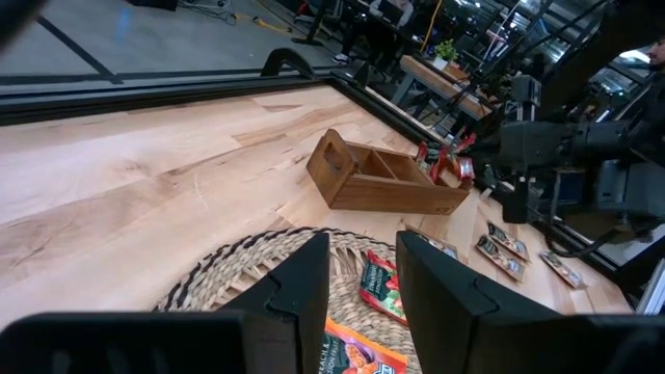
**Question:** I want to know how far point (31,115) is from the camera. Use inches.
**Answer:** 10.9 in

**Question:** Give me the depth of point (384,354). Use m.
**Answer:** 0.259 m

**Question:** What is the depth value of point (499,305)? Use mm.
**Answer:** 61 mm

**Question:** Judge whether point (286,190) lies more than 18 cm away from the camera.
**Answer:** yes

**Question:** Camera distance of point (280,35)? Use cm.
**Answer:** 439.2 cm

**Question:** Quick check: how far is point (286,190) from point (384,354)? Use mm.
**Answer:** 196 mm

